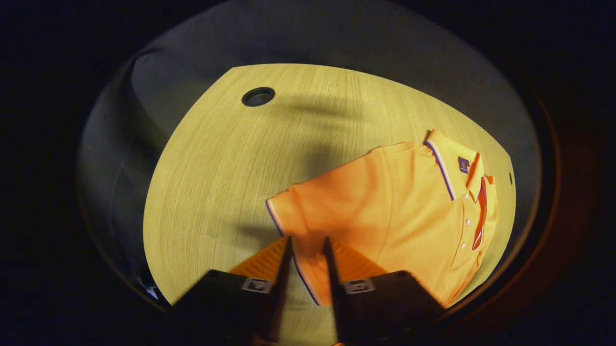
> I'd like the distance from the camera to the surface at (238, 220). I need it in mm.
Roughly 161 millimeters
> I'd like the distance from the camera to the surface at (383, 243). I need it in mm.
Roughly 147 millimeters
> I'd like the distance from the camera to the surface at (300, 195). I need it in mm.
Roughly 167 millimeters
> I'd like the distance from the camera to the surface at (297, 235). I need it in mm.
Roughly 152 millimeters
